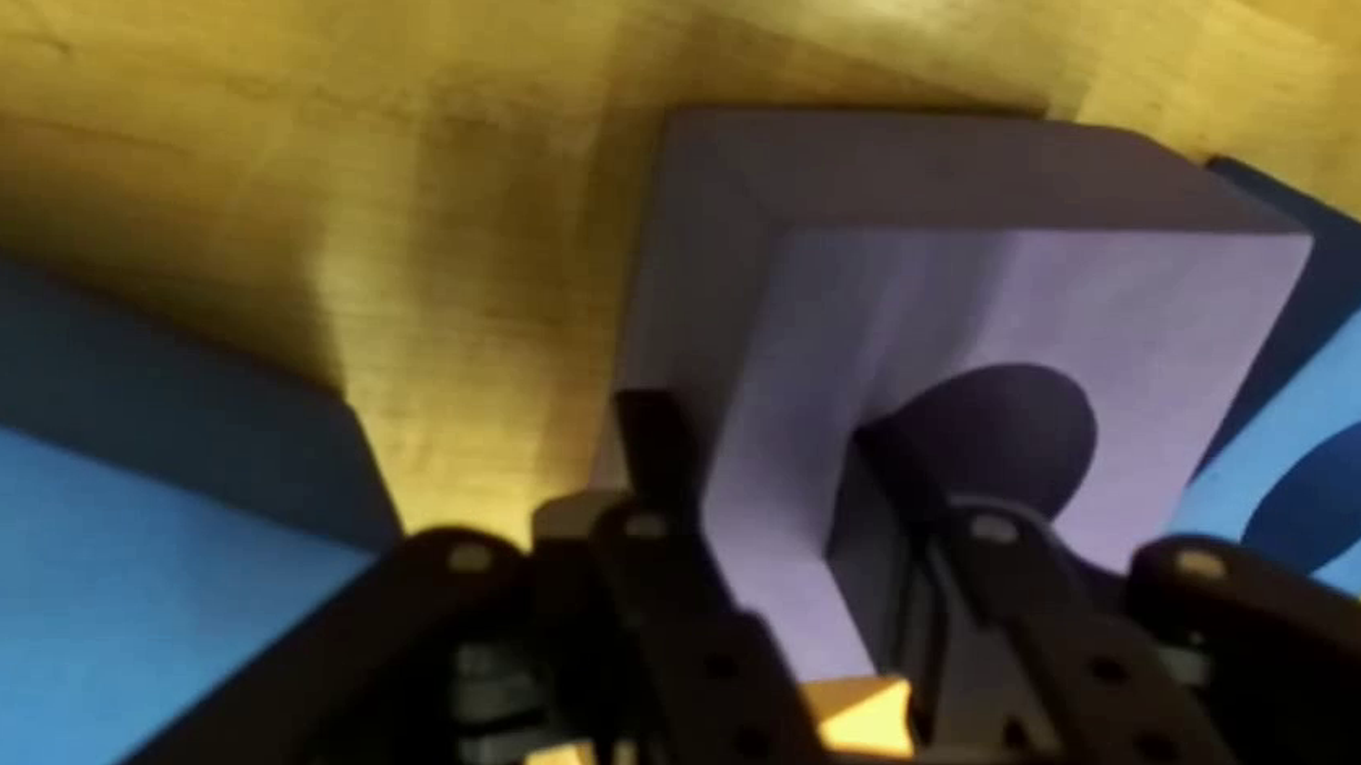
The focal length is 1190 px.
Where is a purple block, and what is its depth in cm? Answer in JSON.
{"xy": [1000, 281], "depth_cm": 14.3}
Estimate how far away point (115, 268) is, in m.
0.153
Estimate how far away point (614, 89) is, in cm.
16.4
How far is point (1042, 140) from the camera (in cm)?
17.0
